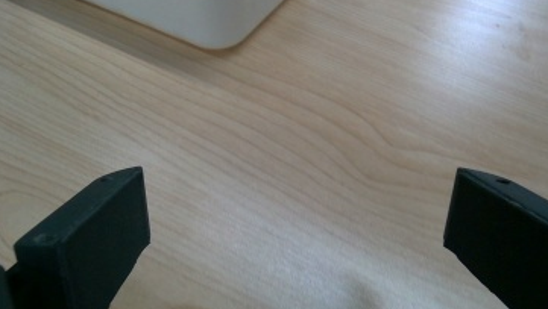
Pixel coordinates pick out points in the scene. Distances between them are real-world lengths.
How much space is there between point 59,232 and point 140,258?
0.077m

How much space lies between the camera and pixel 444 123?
0.181 m

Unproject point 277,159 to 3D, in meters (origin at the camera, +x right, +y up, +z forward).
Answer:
(0.001, -0.003, 0.162)

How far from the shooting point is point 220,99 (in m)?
0.185

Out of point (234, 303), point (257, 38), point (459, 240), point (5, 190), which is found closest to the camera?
point (459, 240)

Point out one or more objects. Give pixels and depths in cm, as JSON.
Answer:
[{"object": "tray", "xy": [196, 9], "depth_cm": 17.7}]

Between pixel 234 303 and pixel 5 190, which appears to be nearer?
pixel 234 303

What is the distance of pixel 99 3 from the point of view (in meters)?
0.218

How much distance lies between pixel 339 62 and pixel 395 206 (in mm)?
100

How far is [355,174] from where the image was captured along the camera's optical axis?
159mm

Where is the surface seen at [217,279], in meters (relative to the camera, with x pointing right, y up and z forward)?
(-0.022, -0.049, 0.127)

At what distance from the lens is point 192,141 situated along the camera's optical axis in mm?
167

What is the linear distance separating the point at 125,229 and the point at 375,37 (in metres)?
0.203

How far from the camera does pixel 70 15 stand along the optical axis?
227 millimetres

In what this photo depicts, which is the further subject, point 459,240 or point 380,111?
point 380,111

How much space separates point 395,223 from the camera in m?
0.145

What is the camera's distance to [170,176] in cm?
15.4

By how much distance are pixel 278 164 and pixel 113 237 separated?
0.096 m
